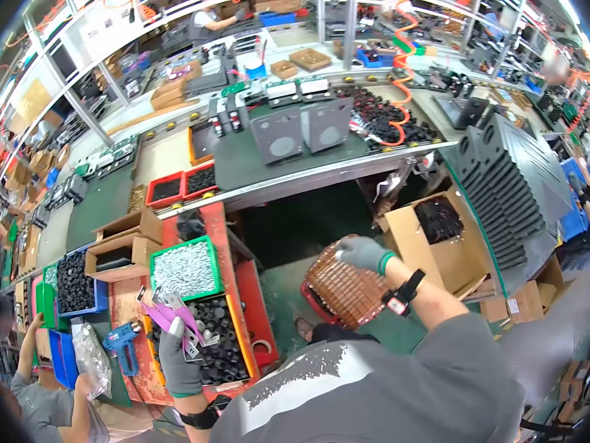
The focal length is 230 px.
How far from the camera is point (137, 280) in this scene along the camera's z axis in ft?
2.184

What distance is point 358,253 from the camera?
0.459m

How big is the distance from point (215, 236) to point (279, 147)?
1.197 feet

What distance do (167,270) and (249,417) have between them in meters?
0.520

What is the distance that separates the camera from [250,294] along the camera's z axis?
40.18 inches

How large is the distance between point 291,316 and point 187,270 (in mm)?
839

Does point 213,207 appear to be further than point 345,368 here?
Yes

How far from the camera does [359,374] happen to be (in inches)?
7.94

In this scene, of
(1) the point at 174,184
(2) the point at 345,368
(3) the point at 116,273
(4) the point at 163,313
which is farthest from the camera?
(1) the point at 174,184

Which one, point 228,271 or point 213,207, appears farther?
point 213,207

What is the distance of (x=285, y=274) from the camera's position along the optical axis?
1.341 m

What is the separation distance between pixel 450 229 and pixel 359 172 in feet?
1.777

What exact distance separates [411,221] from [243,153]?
73.9 cm

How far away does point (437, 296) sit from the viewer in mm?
324

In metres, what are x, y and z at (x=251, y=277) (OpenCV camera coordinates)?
(-0.211, 0.271, 1.054)

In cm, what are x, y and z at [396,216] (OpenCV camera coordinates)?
(42.8, -2.2, 88.5)

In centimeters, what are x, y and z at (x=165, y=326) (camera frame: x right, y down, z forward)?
(-21.5, 17.4, 30.0)

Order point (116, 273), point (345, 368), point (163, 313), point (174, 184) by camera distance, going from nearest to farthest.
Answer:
1. point (345, 368)
2. point (163, 313)
3. point (116, 273)
4. point (174, 184)

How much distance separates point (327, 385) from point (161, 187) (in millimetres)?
982

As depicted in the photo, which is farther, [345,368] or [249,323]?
[249,323]

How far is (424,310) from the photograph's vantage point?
0.340 m

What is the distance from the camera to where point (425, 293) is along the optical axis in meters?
0.345

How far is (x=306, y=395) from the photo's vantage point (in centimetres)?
20.1
